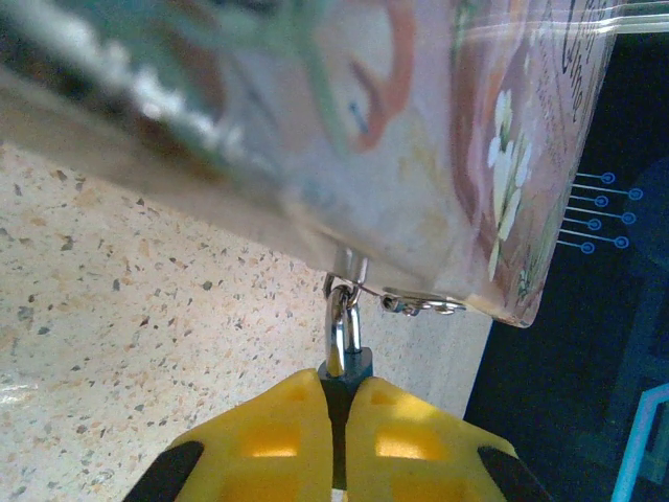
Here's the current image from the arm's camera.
Along the viewing direction, how far away is the spot at (267,427)?
(A) 12.1 cm
(B) 36.6 cm
(C) 21.1 cm
(D) 7.0 cm
Answer: D
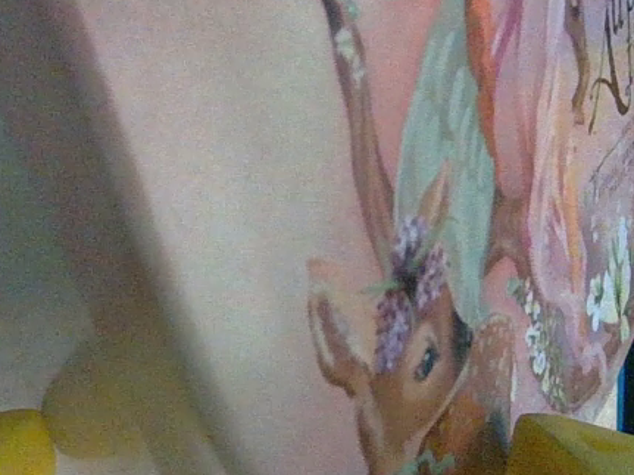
Along the viewing direction, how far away is the spot at (350,359)?
(A) 1.1 cm
(B) 6.5 cm
(C) 2.0 cm
(D) 3.6 cm
Answer: B
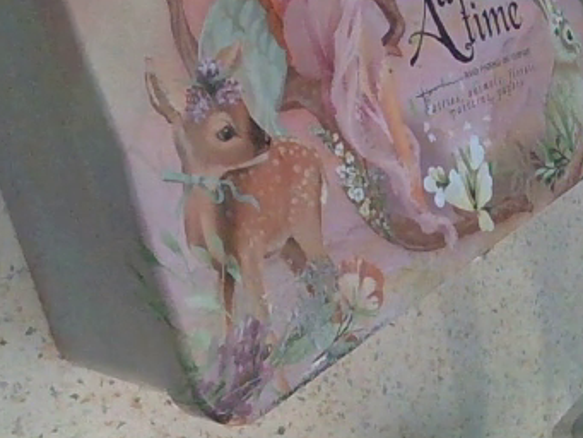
Along the viewing direction, how far away is the spot at (241,394)?
(A) 23.8 cm
(B) 35.9 cm
(C) 10.5 cm
(D) 15.8 cm
Answer: D
